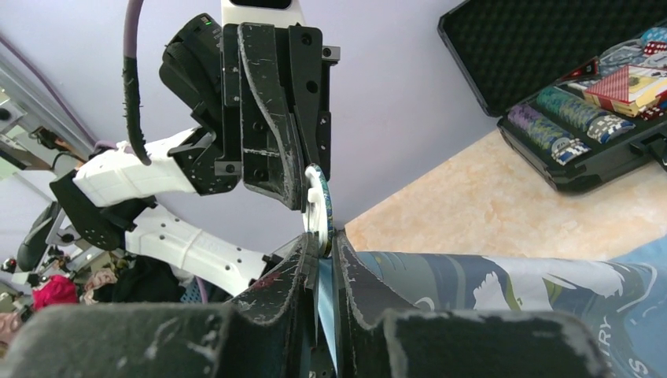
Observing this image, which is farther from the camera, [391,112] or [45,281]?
[45,281]

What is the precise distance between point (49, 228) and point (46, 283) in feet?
7.82

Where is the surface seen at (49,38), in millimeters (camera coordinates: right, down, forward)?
(-521, -279, 615)

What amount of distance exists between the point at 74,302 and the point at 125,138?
2.29m

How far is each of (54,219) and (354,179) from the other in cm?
60.0

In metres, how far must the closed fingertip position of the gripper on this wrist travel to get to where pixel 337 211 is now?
0.67

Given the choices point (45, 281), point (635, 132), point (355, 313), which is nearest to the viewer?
point (355, 313)

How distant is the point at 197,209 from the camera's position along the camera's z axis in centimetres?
80.0

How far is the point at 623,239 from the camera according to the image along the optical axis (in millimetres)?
380

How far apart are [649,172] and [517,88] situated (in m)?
0.25

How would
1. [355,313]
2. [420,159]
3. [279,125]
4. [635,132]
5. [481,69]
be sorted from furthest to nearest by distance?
[420,159] → [481,69] → [635,132] → [279,125] → [355,313]

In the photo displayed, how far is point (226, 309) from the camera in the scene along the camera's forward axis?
0.114 feet

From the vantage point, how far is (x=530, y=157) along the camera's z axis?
51.3cm

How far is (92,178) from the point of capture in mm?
408

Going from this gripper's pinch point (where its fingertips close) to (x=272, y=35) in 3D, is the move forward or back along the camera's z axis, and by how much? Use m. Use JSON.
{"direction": "forward", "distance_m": 0.054}

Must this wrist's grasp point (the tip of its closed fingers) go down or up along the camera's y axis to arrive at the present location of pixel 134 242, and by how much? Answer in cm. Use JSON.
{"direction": "down", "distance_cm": 5.0}

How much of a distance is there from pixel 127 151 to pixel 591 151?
22.76 inches

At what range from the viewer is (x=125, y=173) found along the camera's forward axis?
15.45 inches

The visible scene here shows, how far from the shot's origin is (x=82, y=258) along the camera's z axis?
2359 millimetres

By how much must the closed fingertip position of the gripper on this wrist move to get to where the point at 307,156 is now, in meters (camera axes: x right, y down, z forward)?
(-0.009, -0.038, 0.021)

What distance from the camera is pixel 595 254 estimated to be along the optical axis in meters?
0.39

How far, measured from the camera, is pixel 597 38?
0.56 meters

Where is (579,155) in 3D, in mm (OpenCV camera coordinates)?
(318, -46, 436)

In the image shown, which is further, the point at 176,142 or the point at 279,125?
the point at 176,142

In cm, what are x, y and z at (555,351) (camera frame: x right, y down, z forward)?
(2.0, 1.5, 3.1)

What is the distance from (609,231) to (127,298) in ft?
2.66

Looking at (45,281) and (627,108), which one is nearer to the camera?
(627,108)
